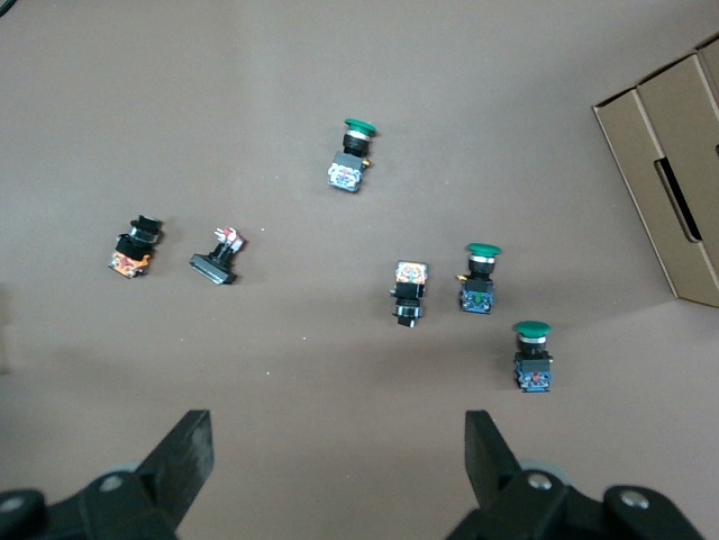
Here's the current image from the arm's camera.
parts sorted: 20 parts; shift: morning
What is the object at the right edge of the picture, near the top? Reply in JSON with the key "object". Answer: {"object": "cardboard box"}
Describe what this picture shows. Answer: Several small electrical switch-like parts, some with green caps, lie scattered on a plain grey-brown surface, with a cardboard box at the right and two black gripper fingers at the bottom.
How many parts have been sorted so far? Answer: So far, 20 parts have been sorted.
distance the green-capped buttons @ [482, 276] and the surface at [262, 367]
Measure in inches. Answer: Approximately 11.7 inches.
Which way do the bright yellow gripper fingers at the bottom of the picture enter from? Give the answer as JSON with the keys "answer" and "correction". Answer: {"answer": "from the bottom left and bottom right corners", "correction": "the gripper fingers are black, not bright yellow"}
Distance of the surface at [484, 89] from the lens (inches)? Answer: Around 19.5 inches.
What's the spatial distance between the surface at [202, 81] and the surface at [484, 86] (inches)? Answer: Roughly 13.2 inches in a straight line.
